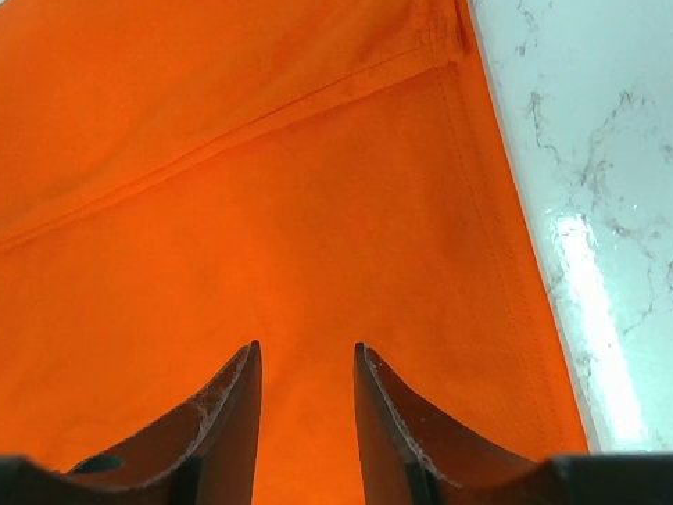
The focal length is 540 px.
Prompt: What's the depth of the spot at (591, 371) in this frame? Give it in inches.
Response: From the viewpoint of this photo, the spot at (591, 371) is 8.8 inches away.

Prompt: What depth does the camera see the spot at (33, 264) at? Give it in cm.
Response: From where the picture was taken, the spot at (33, 264) is about 30.6 centimetres away.

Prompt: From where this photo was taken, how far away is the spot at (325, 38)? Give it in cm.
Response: Along the camera's viewing axis, the spot at (325, 38) is 23.1 centimetres out.

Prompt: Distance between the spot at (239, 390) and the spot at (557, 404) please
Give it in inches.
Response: The vector from the spot at (239, 390) to the spot at (557, 404) has a length of 6.6 inches.

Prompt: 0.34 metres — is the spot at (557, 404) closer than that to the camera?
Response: yes

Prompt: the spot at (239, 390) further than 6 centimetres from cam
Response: yes

